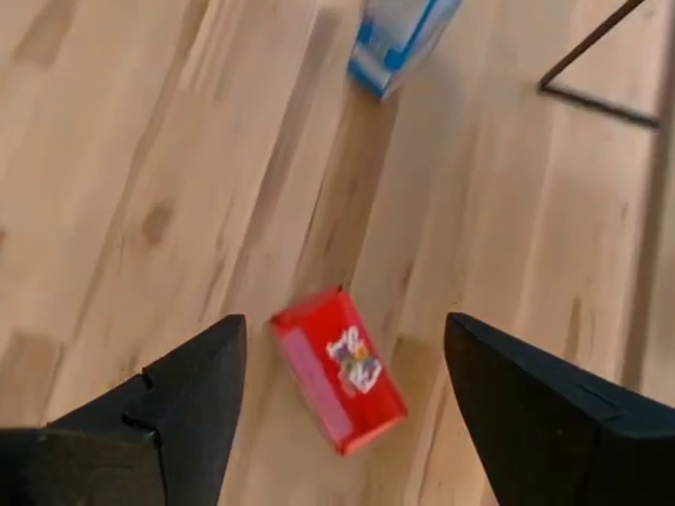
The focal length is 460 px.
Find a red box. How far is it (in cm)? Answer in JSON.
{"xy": [350, 392], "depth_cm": 21.1}
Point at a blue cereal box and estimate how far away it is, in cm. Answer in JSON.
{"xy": [404, 23], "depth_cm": 29.2}
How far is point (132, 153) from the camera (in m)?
0.347
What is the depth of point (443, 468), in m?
0.333
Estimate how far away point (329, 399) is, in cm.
21.1
